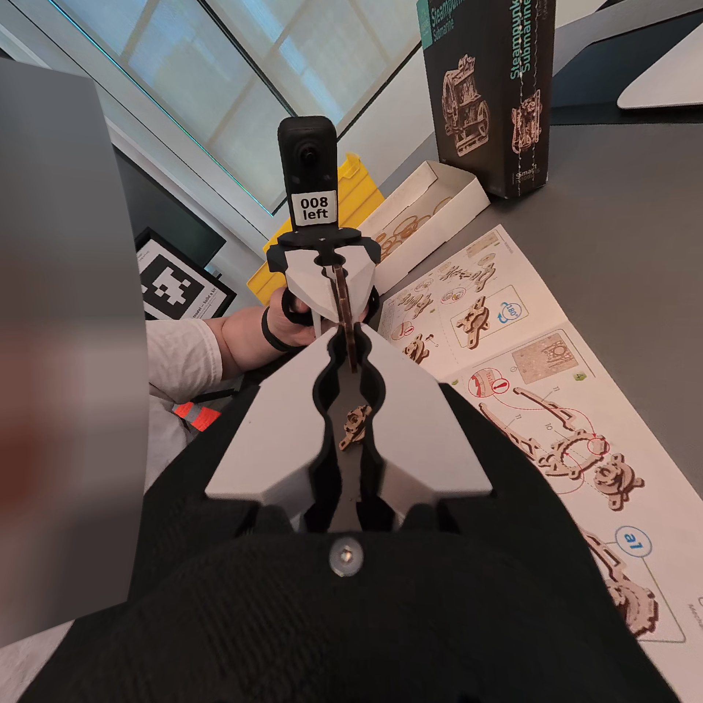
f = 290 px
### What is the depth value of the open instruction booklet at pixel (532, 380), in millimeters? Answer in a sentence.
Measured from the camera, the open instruction booklet at pixel (532, 380) is 171mm away.

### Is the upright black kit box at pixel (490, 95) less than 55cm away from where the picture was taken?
Yes.

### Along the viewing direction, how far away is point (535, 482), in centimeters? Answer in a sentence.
From where the picture was taken, point (535, 482) is about 6.6cm away.

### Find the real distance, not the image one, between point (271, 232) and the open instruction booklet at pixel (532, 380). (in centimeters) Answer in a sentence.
The straight-line distance between point (271, 232) and the open instruction booklet at pixel (532, 380) is 313.2cm.

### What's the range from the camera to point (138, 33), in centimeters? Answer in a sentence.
The z-distance from the camera to point (138, 33) is 213.8cm.

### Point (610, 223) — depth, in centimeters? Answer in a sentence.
From where the picture was taken, point (610, 223) is about 19.7cm away.

